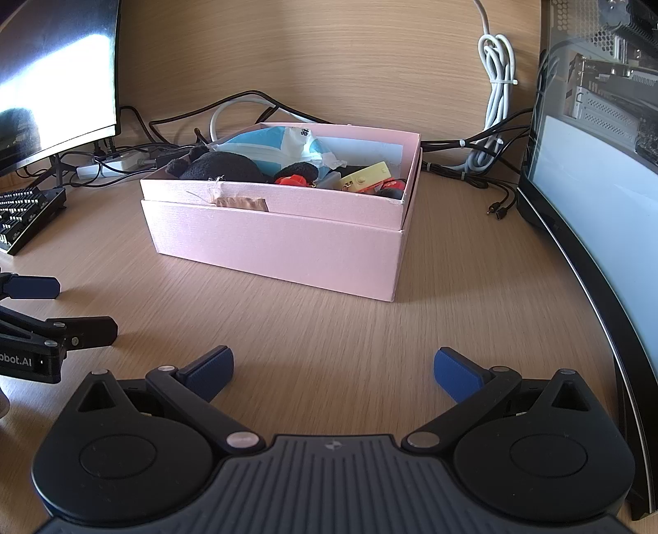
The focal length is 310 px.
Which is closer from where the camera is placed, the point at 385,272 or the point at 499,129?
the point at 385,272

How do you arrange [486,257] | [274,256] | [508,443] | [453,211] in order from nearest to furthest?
[508,443] → [274,256] → [486,257] → [453,211]

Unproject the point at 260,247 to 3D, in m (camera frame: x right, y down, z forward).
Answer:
(-0.047, -0.019, 0.189)

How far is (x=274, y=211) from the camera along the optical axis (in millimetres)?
173

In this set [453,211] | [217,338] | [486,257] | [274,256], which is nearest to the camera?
[217,338]

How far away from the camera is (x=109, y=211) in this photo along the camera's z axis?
306 millimetres

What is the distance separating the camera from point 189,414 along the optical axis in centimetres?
6.1

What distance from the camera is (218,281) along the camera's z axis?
199mm

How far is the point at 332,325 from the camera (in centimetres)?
17.1

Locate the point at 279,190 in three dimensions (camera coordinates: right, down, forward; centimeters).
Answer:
(-3.1, -4.9, 16.4)

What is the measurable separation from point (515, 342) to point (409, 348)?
69 millimetres

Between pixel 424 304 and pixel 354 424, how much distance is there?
9.4cm

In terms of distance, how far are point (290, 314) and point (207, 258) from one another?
0.083 m

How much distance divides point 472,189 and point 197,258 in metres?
0.330

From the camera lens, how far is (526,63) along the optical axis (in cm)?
25.3

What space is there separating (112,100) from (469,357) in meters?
0.513

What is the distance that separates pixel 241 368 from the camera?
14.3 cm

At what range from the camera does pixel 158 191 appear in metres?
0.186

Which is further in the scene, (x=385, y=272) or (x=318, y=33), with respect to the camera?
(x=318, y=33)

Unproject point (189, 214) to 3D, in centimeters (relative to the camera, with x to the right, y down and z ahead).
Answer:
(-9.9, -4.3, 19.1)

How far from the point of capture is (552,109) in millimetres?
218

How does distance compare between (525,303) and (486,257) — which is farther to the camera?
(486,257)

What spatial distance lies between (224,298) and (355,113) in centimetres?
31.5
